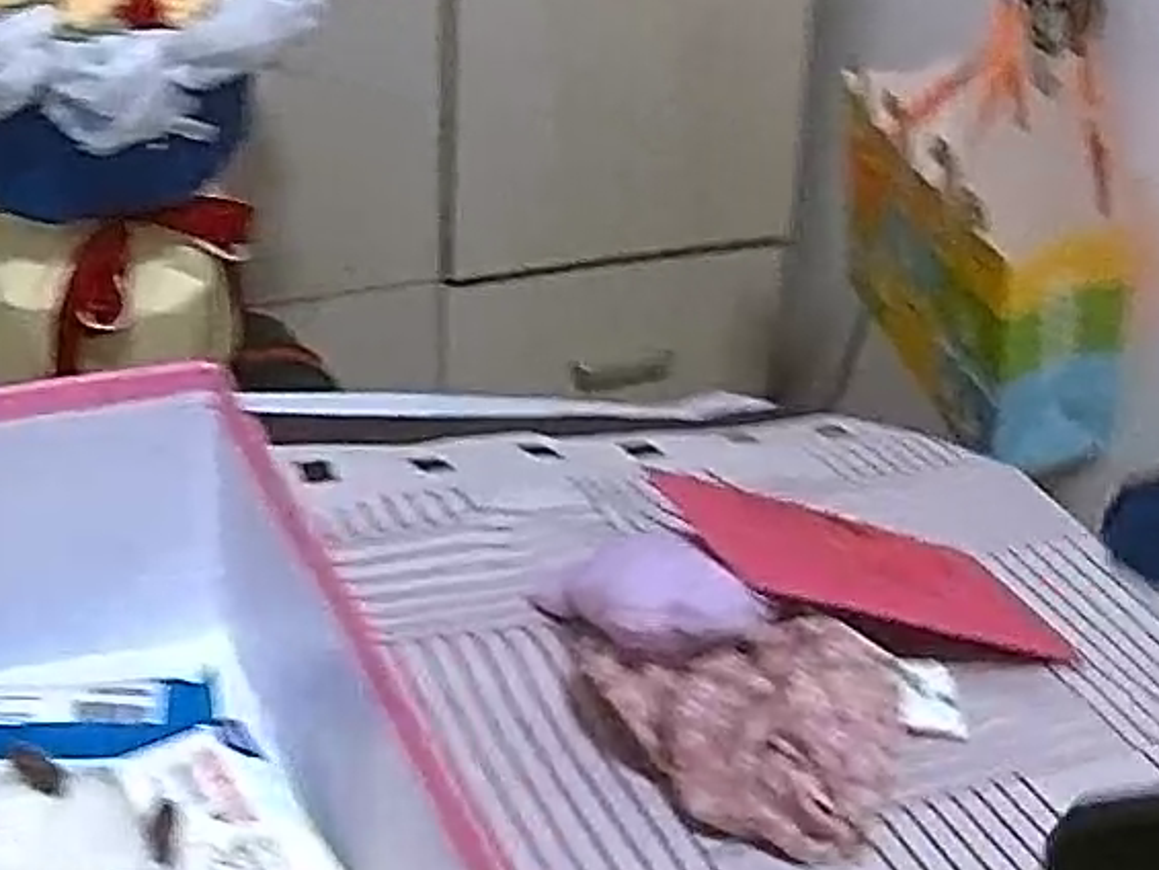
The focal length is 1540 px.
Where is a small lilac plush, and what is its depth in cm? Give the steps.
Pixel: (651, 596)
Edges: (583, 560), (746, 637)
Apparent size = sqrt((746 - 583)**2 + (637 - 560)**2) = 180 px
Real size ~ 6.2 cm
Distance = focal length * real size / apparent size = 1540 * 6.2 / 180 = 53.0 cm
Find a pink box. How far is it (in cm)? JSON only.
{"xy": [115, 522], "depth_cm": 50.3}
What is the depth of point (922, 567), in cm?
59.8
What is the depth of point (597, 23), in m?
1.21
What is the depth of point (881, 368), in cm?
129.5
